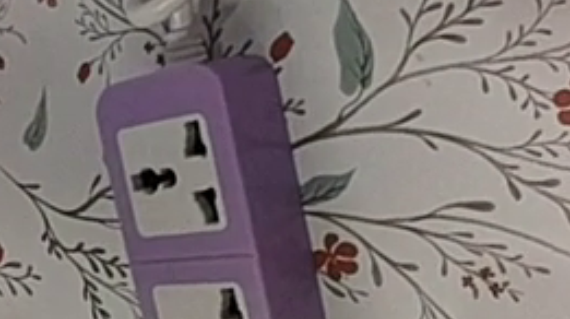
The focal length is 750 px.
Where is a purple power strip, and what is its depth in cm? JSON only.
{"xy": [197, 147], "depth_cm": 21.1}
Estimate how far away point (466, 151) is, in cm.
20.4
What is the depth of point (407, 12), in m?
0.204
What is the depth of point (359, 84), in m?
0.216
